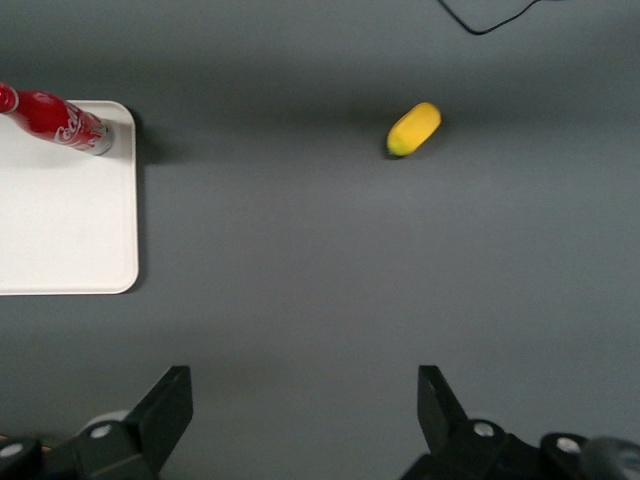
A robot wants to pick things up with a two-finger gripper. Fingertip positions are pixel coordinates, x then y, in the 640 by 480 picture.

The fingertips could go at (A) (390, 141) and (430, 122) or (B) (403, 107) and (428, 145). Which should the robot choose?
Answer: B

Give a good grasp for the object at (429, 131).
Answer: [[394, 115], [425, 148]]

